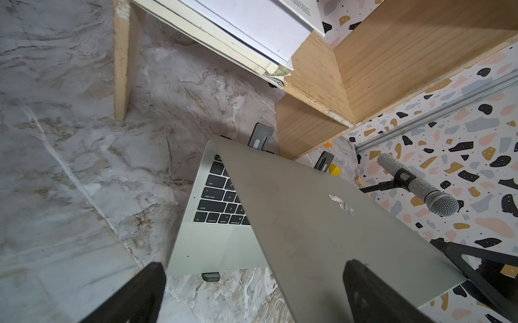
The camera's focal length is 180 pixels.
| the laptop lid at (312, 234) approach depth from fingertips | 4.4 cm |
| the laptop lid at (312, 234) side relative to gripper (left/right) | right |
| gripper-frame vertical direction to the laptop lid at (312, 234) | down |
